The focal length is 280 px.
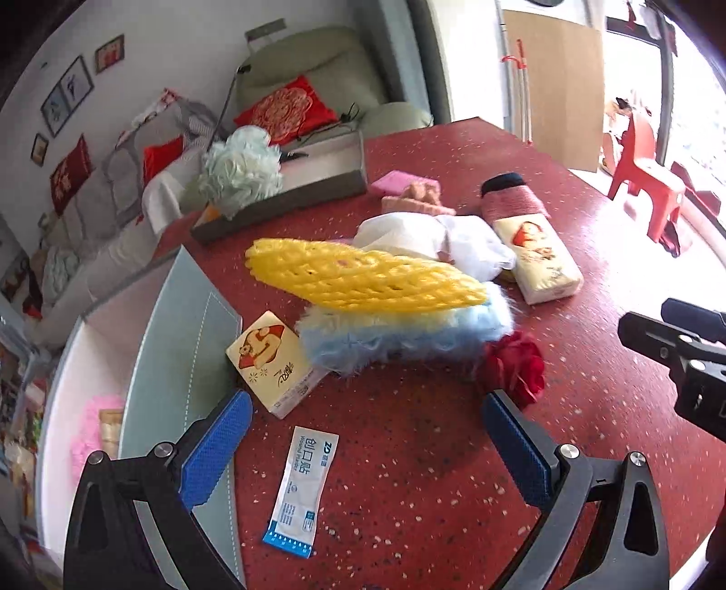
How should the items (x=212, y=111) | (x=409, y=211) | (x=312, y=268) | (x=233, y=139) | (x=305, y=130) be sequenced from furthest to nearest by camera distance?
(x=212, y=111) → (x=305, y=130) → (x=233, y=139) → (x=409, y=211) → (x=312, y=268)

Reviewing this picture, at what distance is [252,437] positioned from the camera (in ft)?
0.61

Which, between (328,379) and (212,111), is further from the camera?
(212,111)

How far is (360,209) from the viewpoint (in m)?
0.33

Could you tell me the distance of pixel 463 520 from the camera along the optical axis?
0.12 m

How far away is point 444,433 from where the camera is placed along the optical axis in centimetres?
15.9

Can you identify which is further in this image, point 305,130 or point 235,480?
point 305,130

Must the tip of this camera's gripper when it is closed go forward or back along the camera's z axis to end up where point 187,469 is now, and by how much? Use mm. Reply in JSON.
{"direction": "back", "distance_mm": 72}

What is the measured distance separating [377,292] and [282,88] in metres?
1.39

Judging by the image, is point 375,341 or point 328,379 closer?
point 375,341

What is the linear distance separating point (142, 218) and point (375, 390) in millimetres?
1439

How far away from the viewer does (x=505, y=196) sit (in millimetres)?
231

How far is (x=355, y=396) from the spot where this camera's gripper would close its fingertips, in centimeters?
6.5

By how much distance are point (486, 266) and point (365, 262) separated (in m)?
0.09

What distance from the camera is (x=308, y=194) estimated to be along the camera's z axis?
13.25 inches

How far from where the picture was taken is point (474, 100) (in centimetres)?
89.0

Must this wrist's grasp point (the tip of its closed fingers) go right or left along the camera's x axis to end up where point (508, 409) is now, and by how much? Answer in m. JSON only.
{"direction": "right", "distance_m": 0.054}

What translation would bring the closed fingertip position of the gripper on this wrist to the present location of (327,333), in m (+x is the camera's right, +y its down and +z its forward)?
(-0.022, -0.020, 0.039)

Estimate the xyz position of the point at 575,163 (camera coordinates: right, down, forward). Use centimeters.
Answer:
(127.6, -88.9, 116.0)

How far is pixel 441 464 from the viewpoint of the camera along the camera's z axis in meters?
0.15

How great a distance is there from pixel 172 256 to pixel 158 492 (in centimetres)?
20.8

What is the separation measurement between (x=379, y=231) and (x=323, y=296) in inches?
2.56

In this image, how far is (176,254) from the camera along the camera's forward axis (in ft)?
0.63

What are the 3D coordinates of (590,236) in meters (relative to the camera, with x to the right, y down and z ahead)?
(0.241, -0.078, 0.218)

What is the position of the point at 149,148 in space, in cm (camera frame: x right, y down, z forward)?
(-96.8, -73.0, 81.6)

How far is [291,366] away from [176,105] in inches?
73.30

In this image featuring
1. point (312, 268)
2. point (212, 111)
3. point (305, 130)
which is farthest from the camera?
point (212, 111)
